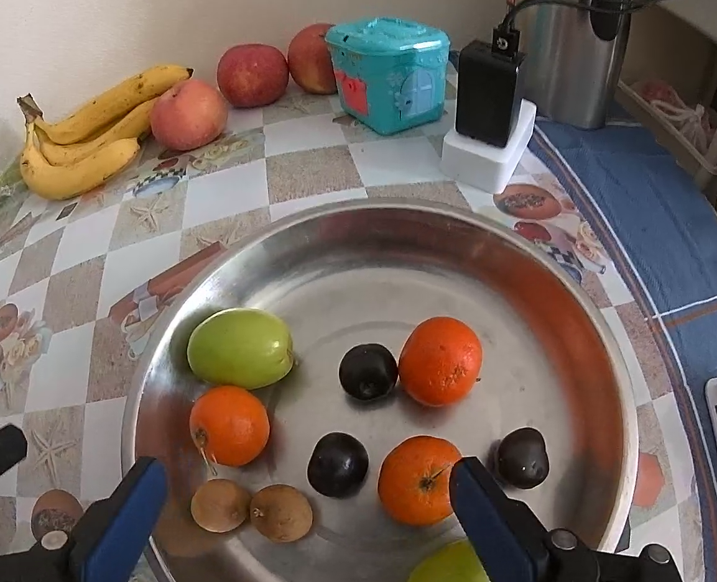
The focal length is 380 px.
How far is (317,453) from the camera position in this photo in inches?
5.54

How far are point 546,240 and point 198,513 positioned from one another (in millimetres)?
248

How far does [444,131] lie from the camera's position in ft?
0.98

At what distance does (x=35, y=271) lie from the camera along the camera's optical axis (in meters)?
0.25

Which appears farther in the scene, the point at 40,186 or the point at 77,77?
the point at 77,77

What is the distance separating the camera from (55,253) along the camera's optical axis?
0.26 metres

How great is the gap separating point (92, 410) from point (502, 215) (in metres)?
0.29

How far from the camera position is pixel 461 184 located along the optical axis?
259mm

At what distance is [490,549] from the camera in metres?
0.07

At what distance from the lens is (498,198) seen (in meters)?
0.25

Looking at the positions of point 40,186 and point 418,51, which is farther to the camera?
point 40,186

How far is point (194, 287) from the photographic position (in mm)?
180

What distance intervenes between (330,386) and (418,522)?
79 millimetres

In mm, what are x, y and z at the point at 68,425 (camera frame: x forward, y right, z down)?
(173, -176, 76)

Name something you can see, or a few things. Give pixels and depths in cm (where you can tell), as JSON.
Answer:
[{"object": "white block", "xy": [479, 162], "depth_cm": 24.1}, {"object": "teal toy box", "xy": [388, 74], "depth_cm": 24.8}, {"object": "steel kettle", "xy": [575, 23]}, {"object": "steel plate", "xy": [370, 253], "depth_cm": 21.2}]

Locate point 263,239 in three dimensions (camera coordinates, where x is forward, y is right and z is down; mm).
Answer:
(196, -49, -28)

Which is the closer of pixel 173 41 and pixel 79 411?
pixel 79 411

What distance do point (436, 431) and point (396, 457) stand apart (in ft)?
0.12
